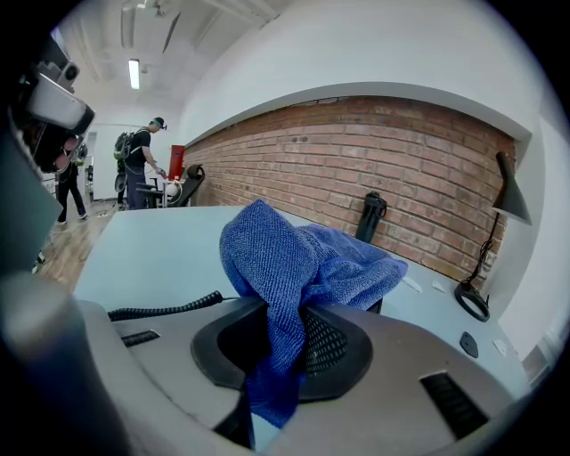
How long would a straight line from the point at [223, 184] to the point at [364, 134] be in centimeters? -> 129.2 cm
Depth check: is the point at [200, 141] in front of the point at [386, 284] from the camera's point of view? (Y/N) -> N
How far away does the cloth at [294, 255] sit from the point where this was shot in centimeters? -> 9.3 cm
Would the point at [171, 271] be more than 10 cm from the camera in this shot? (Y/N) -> Y
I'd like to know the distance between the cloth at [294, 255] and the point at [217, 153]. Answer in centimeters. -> 175.0 cm
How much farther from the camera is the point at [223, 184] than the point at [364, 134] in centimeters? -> 81.3 cm
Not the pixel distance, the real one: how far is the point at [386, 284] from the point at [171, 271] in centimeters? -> 30.6 cm
